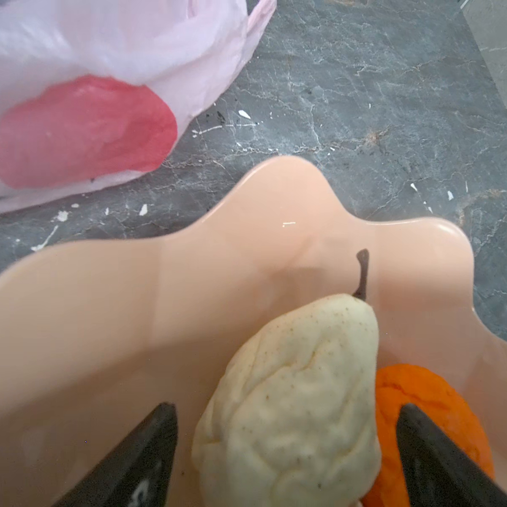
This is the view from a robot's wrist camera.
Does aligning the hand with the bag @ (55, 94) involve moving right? No.
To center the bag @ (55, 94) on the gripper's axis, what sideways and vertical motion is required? You'd move 6.3 cm to the left and 8.9 cm up.
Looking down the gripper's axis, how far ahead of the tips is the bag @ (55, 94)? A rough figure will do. 1 inch.
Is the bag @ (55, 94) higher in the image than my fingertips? Yes.
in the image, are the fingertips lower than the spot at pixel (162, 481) No.
